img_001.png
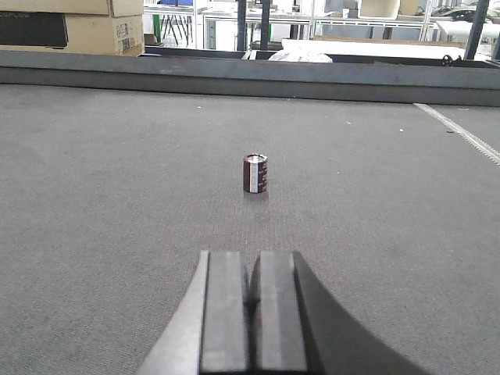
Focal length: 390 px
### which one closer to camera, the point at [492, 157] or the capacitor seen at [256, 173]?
The capacitor seen at [256, 173], I think.

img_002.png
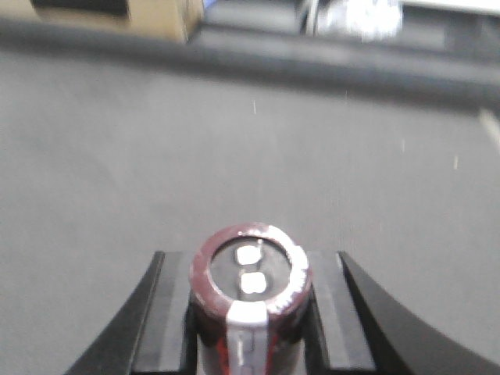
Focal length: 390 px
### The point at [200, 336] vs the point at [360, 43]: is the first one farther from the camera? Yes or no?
No.

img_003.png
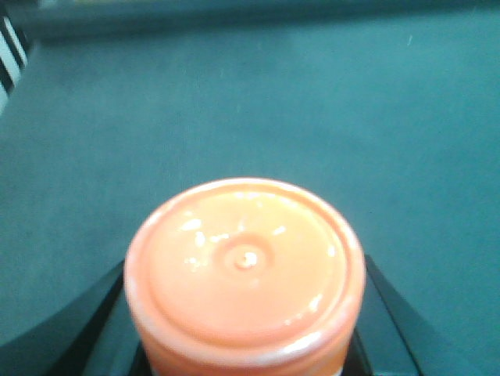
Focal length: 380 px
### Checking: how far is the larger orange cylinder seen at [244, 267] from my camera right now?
I'd estimate 3.2 inches.

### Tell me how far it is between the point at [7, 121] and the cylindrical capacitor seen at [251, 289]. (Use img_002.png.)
About 31.5 inches apart.

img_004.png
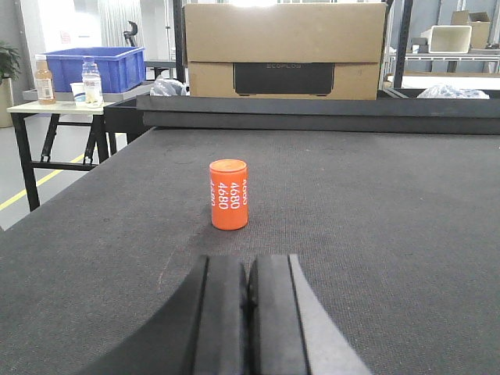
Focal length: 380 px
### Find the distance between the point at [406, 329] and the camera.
Depth: 12.3 inches.

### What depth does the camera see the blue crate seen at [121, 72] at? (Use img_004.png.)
56.6 inches.

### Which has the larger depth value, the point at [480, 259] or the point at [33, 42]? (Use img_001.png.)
The point at [33, 42], by depth.

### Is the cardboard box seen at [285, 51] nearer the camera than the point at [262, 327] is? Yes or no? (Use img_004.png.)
No.

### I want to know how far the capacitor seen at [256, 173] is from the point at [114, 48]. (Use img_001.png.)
Somewhere around 25.4 inches.

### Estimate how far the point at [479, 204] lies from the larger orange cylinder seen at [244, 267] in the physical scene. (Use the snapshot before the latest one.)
Somewhere around 20.9 inches.

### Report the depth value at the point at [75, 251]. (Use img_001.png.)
Approximately 14.4 inches.

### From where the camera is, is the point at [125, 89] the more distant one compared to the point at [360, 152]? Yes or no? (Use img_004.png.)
Yes.

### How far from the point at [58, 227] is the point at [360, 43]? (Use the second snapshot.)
The distance is about 36.3 inches.

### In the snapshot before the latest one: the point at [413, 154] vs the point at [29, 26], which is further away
The point at [29, 26], I'd say.

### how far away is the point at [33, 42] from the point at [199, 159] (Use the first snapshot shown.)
Close to 25.1 inches.

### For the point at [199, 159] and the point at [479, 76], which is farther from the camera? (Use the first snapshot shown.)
I'd go with the point at [479, 76].

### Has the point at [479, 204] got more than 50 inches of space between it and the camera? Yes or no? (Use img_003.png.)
No.

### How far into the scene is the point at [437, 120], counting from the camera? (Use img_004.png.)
Somewhere near 35.8 inches.

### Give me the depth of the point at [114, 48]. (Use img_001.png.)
Approximately 36.8 inches.

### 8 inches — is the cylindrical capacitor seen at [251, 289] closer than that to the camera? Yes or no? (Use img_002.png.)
Yes.

